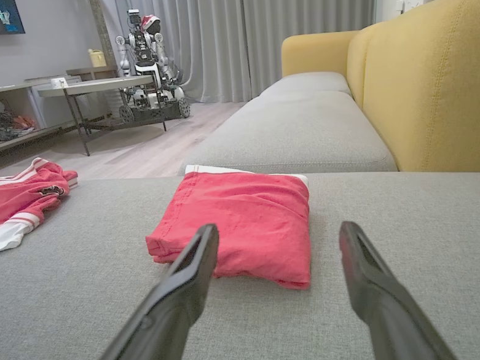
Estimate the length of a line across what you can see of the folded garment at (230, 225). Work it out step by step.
True size ≈ 15.5 cm
Edge pixels: (161, 219), (308, 233)
Size in pixels = √((308 − 161)² + (233 − 219)²) = 148 px
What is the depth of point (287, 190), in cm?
33.3
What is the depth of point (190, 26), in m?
3.587
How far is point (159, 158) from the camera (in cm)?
195.9
